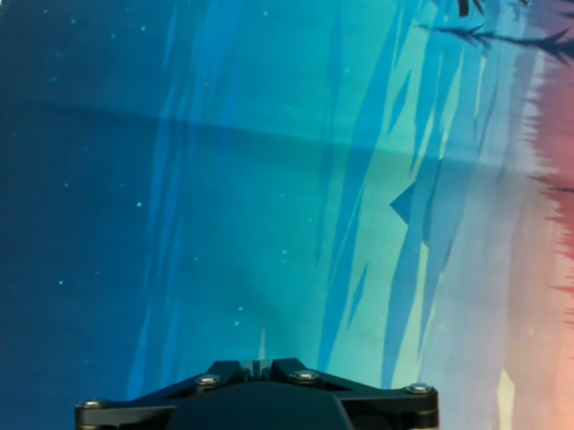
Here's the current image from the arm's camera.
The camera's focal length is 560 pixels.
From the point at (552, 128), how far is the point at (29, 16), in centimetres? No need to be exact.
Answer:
approx. 36 centimetres
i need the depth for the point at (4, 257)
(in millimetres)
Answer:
approx. 329 millimetres
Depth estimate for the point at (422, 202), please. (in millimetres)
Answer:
approx. 342 millimetres
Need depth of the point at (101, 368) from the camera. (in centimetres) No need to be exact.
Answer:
approx. 31 centimetres
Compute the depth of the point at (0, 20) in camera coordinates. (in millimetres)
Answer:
approx. 392 millimetres
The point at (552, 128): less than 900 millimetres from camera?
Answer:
yes
